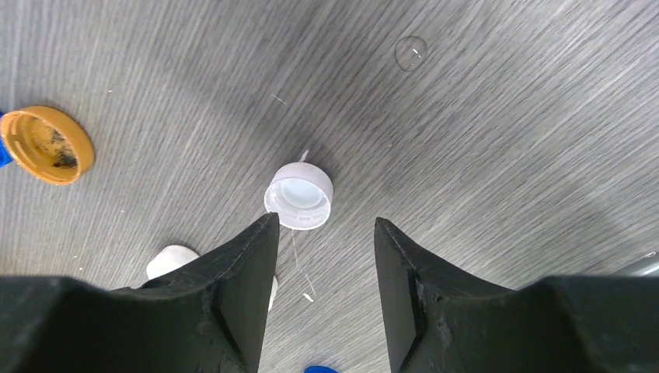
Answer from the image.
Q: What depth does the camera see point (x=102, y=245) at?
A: It's 21.8 cm away.
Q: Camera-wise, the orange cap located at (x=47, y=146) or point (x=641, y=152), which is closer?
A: The nearer one is point (x=641, y=152).
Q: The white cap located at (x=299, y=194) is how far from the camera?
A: The depth is 16.0 cm.
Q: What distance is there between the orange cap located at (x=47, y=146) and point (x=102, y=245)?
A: About 7.1 cm, straight-line.
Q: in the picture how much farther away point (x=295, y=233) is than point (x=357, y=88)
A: The gap is 4.7 cm.
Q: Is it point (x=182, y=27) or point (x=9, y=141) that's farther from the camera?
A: Point (x=9, y=141) is the more distant one.
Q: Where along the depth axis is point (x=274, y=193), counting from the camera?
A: The depth is 15.7 cm.
